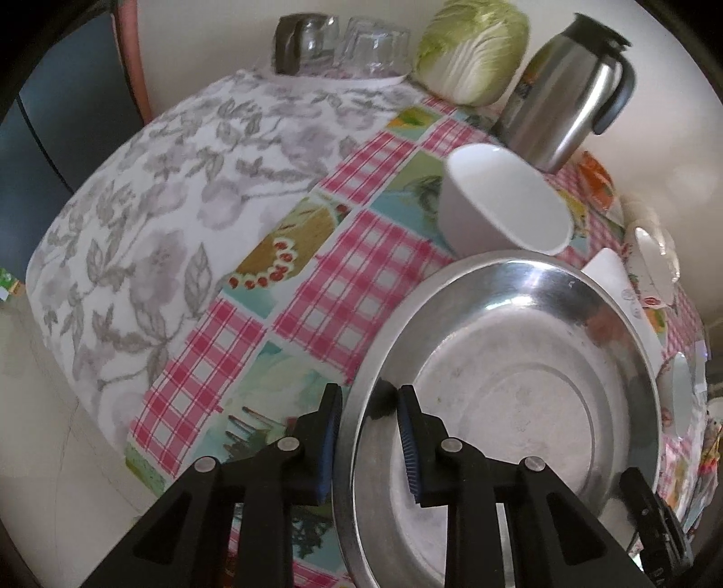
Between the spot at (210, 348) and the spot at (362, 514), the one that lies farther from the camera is the spot at (210, 348).
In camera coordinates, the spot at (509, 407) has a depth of 5.5 in.
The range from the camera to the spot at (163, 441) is 5.3 in.
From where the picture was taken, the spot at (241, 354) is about 6.6 in away.
